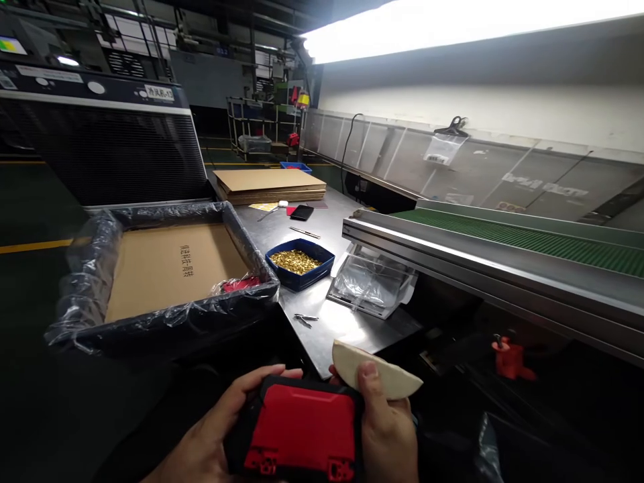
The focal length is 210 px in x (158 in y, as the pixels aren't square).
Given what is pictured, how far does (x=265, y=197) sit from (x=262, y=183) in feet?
0.282

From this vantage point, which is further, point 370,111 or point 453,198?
point 370,111

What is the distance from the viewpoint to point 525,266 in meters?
0.342

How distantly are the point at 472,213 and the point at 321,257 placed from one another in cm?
52.8

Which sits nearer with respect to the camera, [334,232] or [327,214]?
[334,232]

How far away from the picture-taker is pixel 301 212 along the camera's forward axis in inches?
38.43

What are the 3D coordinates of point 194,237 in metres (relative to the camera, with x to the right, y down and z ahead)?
(-0.458, -0.019, 0.741)

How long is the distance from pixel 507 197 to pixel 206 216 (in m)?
0.981

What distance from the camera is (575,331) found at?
0.295 m

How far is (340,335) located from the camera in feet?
1.571

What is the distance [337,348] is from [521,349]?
33.8cm

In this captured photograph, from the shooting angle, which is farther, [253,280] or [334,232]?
[334,232]

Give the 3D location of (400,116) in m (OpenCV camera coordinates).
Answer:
(0.322, -0.682, 0.888)

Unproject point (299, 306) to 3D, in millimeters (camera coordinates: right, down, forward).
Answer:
(-59, 221, 533)

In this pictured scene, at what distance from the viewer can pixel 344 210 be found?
1.056 m

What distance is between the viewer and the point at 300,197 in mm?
1073

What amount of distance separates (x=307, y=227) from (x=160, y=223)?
511mm

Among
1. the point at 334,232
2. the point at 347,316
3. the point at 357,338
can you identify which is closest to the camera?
the point at 357,338

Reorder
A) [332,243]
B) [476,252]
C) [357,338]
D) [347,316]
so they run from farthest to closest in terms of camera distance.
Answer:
[332,243]
[347,316]
[357,338]
[476,252]

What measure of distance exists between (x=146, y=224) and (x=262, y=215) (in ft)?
1.321

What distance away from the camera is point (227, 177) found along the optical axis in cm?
99.4

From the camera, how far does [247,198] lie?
0.948 metres

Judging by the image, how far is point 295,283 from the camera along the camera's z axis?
20.92 inches
